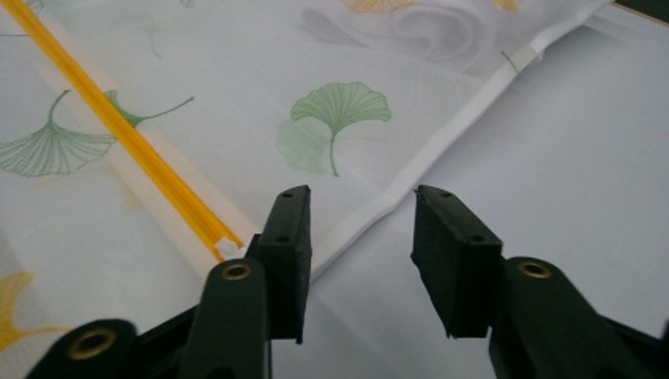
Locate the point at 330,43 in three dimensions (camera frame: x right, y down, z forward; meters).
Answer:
(-0.002, -0.094, 0.222)

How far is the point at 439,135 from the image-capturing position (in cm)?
17.9

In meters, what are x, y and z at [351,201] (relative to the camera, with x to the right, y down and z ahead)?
(0.008, 0.006, 0.166)

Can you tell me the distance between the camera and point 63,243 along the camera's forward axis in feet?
0.470

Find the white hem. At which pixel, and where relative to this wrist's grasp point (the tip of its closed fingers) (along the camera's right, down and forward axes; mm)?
(441, 142), offset (46, -30, 65)

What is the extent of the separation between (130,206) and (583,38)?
380 mm

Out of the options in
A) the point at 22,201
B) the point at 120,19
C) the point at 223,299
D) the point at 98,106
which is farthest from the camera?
the point at 120,19

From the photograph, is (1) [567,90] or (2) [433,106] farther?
(1) [567,90]

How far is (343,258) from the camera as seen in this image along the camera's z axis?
15.5 cm

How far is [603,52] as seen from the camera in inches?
11.62

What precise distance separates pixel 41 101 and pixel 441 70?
0.229 meters

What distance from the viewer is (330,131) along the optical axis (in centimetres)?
18.5

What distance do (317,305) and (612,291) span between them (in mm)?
140

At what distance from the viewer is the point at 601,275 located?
16.5 centimetres

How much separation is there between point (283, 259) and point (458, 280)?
0.037 metres

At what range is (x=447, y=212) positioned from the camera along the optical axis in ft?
0.273

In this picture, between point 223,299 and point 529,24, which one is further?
point 529,24

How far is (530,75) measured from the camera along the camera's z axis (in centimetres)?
26.1
